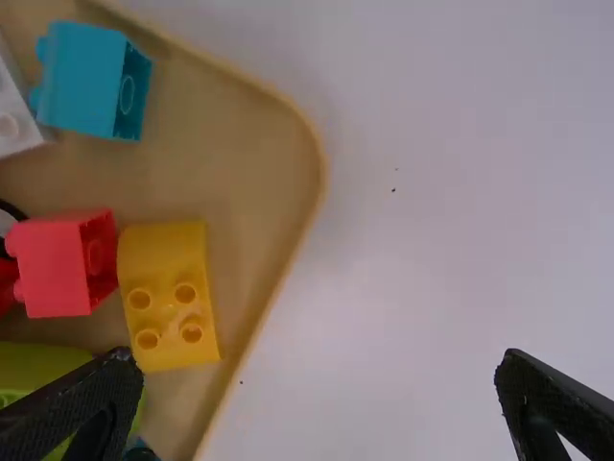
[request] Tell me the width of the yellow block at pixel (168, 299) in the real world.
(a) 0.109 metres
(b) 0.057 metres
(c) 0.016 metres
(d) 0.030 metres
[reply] d
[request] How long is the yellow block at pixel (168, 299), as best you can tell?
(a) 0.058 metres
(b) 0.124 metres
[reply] a
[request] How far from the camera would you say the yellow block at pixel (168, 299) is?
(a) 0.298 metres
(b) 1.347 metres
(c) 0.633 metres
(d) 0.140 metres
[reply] d
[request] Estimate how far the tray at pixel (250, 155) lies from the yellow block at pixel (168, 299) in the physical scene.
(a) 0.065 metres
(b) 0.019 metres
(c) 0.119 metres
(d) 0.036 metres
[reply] a
